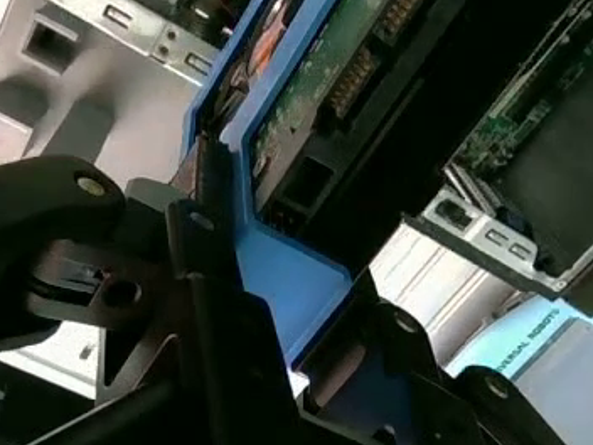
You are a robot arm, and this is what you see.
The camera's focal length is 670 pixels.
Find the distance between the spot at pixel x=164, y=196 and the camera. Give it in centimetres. about 12.3 cm
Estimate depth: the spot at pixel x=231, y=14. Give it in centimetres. about 39.8 cm
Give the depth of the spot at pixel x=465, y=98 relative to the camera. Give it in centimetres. about 12.5 cm
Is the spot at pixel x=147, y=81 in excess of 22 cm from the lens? yes
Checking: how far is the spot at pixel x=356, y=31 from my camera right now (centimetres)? about 13.0 cm
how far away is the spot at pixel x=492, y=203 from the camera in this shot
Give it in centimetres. about 41.7 cm
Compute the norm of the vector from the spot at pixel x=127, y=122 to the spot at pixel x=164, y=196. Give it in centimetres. about 35.4 cm
